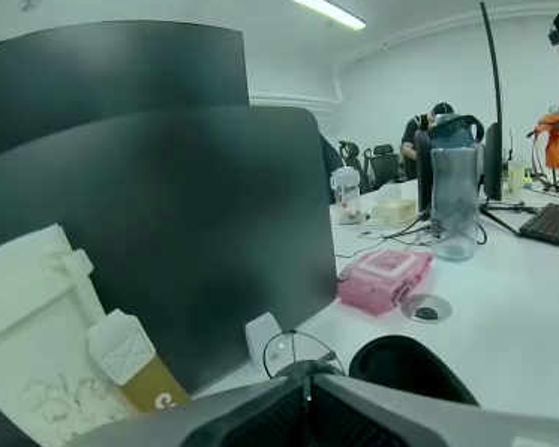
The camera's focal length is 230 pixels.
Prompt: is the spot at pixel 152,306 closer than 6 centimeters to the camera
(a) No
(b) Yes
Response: a

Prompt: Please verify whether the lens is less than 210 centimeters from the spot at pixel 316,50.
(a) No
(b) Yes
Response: a

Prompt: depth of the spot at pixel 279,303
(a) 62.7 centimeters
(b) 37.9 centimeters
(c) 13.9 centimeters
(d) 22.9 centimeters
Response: d

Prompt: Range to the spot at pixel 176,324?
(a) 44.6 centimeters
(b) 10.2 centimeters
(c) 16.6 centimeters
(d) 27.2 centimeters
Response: c

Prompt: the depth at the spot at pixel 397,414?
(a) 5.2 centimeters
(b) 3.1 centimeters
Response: a

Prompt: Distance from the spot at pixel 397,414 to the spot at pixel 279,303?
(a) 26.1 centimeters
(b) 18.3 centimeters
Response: b

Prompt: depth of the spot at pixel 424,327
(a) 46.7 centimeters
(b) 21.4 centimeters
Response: b

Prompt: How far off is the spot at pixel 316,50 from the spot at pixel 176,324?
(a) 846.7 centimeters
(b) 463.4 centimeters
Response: b

